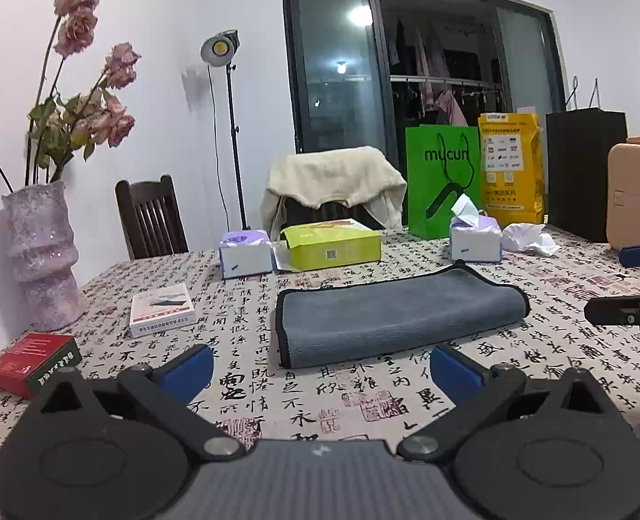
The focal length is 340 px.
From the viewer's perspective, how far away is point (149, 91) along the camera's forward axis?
1.143m

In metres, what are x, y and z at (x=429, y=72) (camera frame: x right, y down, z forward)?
(1.134, -1.942, 3.023)

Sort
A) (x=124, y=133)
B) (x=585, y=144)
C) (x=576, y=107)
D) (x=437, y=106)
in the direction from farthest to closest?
(x=437, y=106) > (x=576, y=107) > (x=585, y=144) > (x=124, y=133)

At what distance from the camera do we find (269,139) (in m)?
2.025

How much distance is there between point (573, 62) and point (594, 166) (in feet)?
8.748

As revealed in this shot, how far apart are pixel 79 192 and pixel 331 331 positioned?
74.5 centimetres

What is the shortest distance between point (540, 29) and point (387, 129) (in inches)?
74.36

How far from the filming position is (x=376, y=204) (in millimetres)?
1609

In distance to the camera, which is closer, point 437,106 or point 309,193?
point 309,193

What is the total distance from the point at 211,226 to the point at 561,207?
170.2 cm

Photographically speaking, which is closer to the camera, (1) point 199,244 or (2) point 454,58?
(1) point 199,244

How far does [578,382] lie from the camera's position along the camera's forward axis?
70 millimetres

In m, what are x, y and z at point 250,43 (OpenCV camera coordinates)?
(-0.450, -1.399, 1.853)

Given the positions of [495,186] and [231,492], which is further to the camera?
[495,186]

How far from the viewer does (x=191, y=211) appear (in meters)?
1.624

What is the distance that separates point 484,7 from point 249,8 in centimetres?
195.1

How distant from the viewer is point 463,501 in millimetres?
42

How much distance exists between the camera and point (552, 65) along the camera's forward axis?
209.5cm

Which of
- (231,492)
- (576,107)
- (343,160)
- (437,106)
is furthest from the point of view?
(437,106)

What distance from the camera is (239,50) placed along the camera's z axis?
1854mm

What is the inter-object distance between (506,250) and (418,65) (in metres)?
3.183

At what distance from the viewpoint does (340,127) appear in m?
2.213

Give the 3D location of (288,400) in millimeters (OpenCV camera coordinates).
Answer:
(-28, 124, 283)
